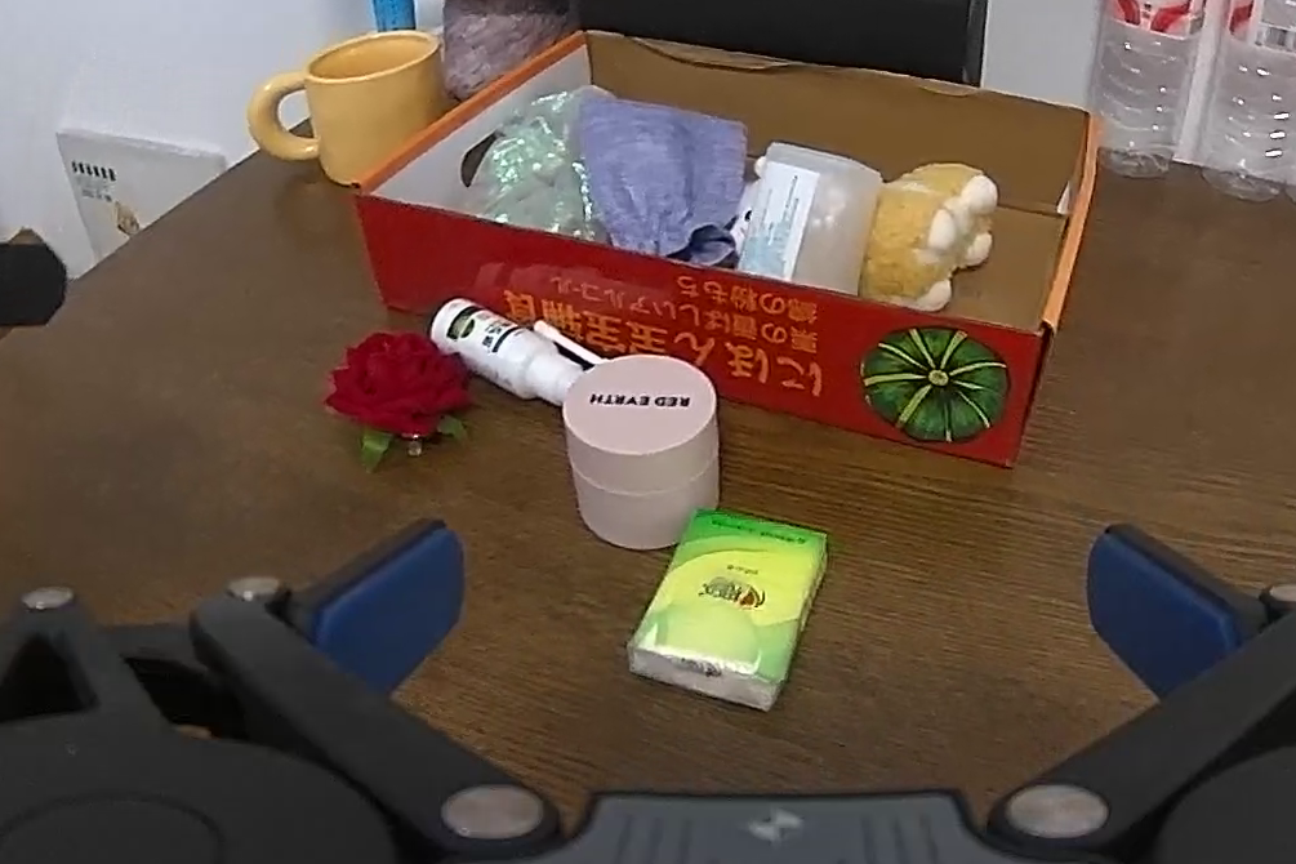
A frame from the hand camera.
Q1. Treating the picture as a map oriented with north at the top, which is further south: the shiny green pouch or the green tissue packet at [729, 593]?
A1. the green tissue packet

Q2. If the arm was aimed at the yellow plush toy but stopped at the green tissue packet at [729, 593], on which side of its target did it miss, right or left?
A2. left

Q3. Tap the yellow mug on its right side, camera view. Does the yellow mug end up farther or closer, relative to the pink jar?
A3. farther

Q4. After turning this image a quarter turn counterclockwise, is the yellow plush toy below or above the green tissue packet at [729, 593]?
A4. above

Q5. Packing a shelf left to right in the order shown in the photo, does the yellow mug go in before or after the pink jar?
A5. before

